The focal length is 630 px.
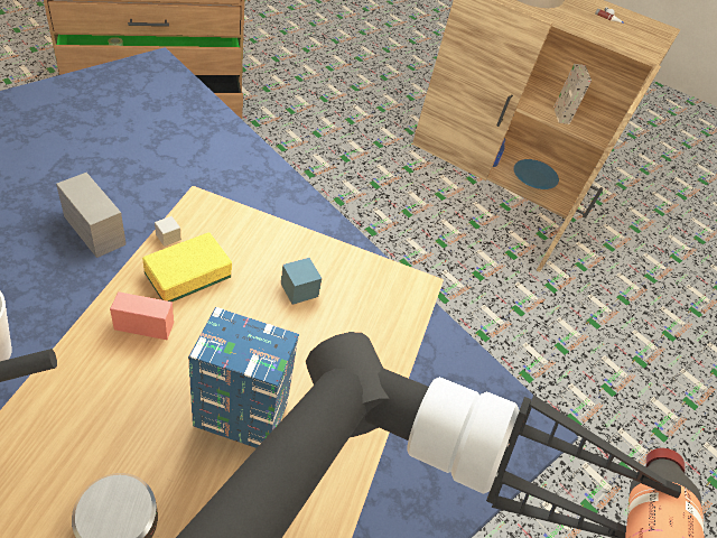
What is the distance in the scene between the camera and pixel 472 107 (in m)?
2.256

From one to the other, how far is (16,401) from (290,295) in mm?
375

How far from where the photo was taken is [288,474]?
0.418m

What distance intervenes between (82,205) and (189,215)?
16.9 cm

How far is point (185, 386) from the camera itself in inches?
31.13

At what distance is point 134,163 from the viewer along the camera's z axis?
3.438 ft

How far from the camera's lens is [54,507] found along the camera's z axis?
0.668 m

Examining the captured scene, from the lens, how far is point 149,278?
0.882 meters

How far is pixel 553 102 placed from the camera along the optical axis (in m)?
2.248

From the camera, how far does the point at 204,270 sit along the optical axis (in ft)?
2.871

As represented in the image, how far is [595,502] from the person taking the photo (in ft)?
5.334

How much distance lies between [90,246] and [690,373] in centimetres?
178.0

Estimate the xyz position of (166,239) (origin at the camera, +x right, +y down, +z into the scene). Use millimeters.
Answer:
(-288, -44, 928)

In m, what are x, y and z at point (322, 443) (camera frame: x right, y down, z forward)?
(-0.027, 0.128, 0.463)

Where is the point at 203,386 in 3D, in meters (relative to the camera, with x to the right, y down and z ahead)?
(-0.170, 0.128, 0.679)

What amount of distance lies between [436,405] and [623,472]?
15.0 cm

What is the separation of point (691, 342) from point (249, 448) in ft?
5.729
